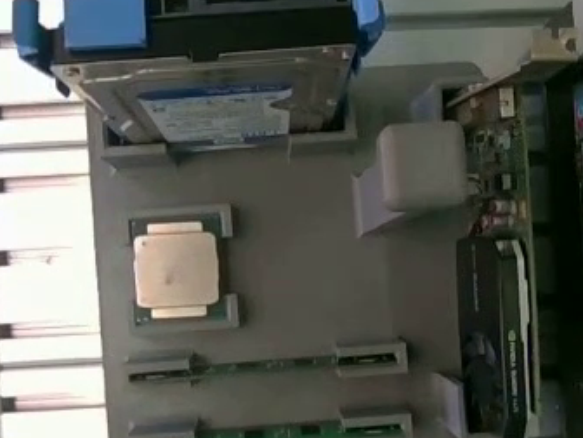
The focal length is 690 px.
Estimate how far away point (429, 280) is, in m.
0.369
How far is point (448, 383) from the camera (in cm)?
34.7
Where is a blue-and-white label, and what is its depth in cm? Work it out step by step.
Pixel: (235, 113)
Edge pixels: (151, 119), (288, 111)
Apparent size = sqrt((288 - 151)^2 + (119 - 111)^2) = 137 px
Actual size: about 5.9 cm
Distance from the camera = focal length * actual size / apparent size = 690 * 5.9 / 137 = 29.7 cm
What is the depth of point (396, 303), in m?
0.368
